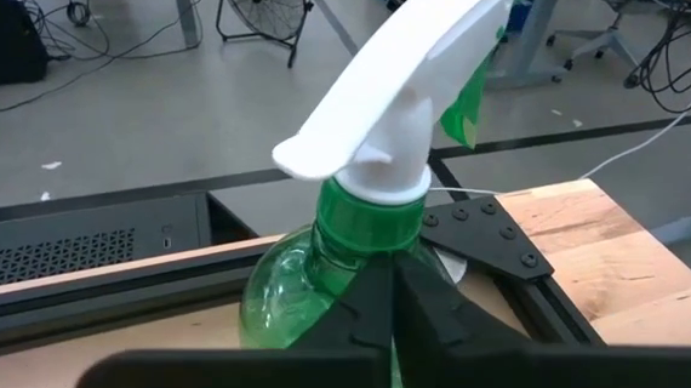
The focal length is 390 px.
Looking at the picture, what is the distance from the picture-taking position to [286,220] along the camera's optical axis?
135.2 centimetres

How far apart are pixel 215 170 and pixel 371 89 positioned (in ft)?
4.973

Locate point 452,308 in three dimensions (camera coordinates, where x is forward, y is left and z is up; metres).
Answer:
(0.070, -0.019, -0.021)

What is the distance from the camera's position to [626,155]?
1.852 m

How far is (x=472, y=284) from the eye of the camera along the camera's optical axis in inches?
8.59

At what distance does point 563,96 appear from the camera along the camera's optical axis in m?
2.255

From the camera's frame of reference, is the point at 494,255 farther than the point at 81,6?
No

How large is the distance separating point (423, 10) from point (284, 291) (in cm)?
9.1

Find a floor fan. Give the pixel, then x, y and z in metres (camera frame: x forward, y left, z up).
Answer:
(258,10), at (2.209, 0.482, 1.024)

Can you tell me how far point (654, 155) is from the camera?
186.9 cm

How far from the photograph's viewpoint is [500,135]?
1.911 meters

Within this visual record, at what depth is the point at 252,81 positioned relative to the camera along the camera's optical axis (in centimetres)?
201.9

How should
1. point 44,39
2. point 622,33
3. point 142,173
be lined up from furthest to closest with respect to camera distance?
1. point 622,33
2. point 44,39
3. point 142,173

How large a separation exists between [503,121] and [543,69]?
67.2cm

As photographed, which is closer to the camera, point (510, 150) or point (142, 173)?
point (142, 173)

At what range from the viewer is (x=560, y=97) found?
7.349 ft

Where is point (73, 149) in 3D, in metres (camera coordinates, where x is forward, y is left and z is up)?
(1.535, 1.052, 0.171)

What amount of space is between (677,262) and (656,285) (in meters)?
0.033
